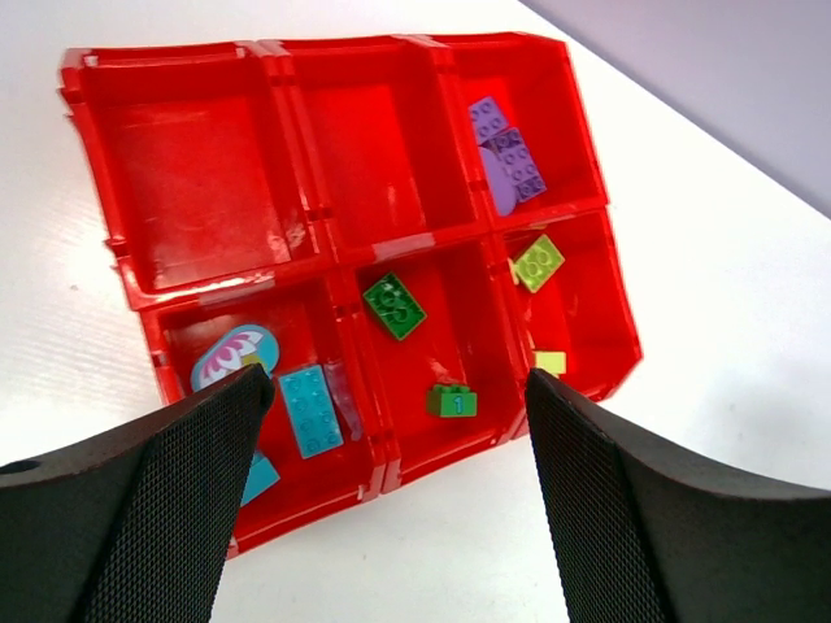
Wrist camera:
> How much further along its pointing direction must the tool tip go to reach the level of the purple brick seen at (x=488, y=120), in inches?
13.1 in
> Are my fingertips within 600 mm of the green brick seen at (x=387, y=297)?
yes
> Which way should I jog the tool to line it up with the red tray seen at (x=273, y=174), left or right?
left
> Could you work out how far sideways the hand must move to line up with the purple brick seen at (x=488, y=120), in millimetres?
67 mm right
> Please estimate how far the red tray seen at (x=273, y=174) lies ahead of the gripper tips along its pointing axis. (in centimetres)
23.1 cm
